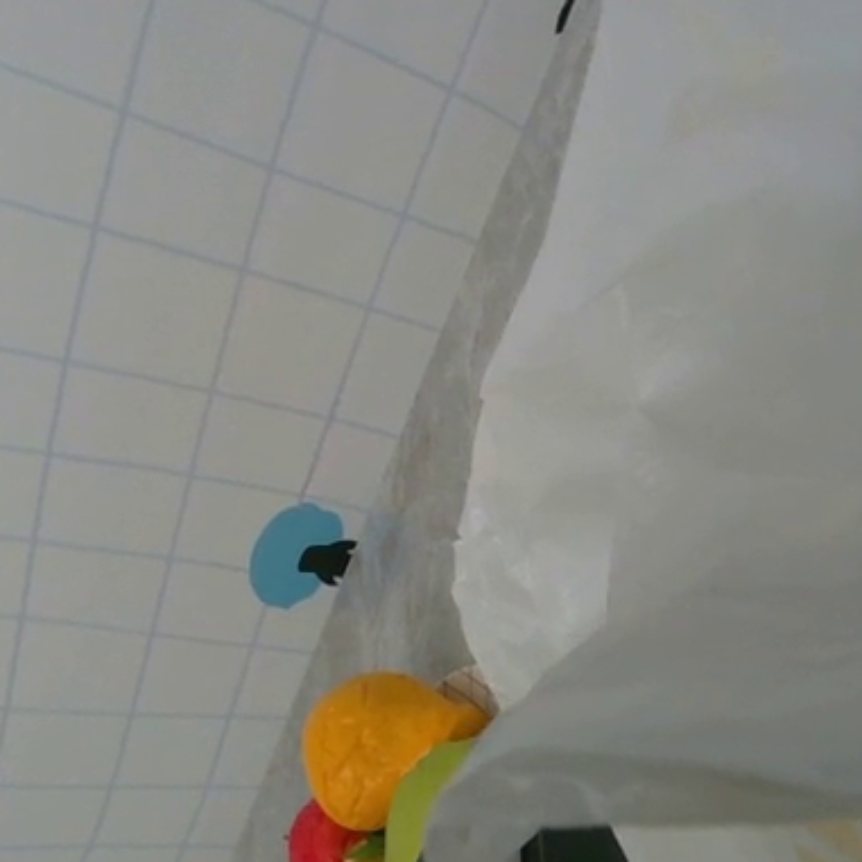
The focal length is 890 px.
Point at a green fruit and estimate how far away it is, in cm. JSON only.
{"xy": [401, 817], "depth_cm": 30.9}
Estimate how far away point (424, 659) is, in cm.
47.5
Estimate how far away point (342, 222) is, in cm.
50.1
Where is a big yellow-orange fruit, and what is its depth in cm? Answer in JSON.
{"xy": [367, 734], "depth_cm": 37.4}
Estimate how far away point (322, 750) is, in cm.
37.6
